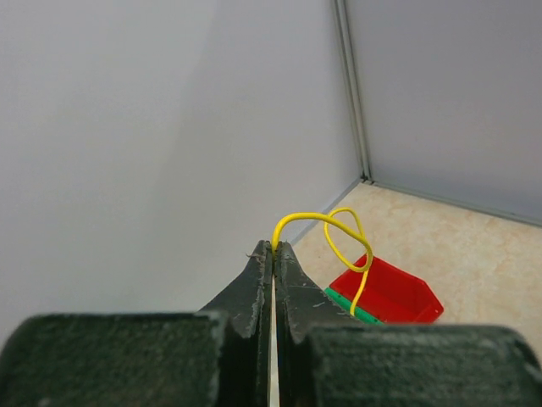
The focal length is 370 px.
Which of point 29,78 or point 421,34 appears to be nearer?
point 29,78

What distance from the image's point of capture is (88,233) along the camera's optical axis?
642mm

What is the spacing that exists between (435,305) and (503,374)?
72.8 centimetres

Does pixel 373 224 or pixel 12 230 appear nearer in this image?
pixel 12 230

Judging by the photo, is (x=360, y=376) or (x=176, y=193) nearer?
(x=360, y=376)

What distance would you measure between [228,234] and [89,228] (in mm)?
312

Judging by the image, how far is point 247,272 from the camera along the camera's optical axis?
10.7 cm

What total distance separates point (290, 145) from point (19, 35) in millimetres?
585

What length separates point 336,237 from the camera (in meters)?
0.97

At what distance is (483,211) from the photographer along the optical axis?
89.6 cm

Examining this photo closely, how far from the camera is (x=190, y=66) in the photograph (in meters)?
0.69

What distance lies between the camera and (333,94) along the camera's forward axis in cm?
99.1

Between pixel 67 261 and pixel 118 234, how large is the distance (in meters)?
0.09

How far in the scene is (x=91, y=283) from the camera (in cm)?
66.9

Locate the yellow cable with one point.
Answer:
(334, 219)

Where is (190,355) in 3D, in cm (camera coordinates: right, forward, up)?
(-0.7, 3.1, -1.3)

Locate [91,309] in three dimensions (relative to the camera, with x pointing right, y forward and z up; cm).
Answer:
(-33.6, 68.2, -19.7)

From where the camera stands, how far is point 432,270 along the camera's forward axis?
79.7 cm
